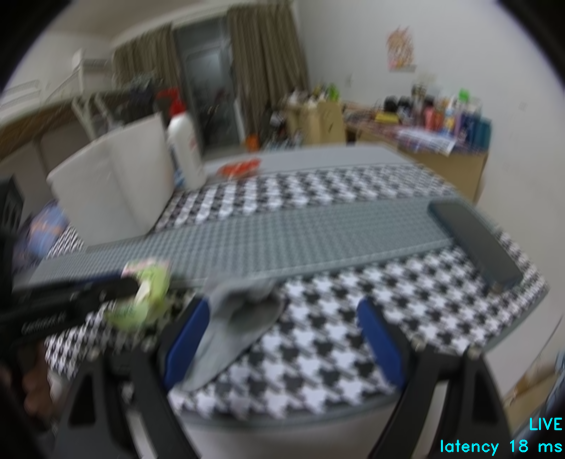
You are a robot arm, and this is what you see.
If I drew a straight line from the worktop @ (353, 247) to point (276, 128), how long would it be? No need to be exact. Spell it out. one hundred twenty-one inches
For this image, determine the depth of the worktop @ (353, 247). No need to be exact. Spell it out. eight inches
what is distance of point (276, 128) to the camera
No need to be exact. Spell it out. one hundred eleven inches
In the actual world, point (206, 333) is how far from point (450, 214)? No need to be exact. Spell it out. twelve inches
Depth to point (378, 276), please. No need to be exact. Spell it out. seven inches
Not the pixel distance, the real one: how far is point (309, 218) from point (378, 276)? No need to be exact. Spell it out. four inches
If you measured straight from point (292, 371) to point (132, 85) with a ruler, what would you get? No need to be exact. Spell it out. one hundred twenty-seven inches
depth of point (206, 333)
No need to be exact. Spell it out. six inches
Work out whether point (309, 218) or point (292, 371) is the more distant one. point (309, 218)
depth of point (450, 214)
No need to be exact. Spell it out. nine inches
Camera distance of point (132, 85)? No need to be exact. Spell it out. sixty-seven inches
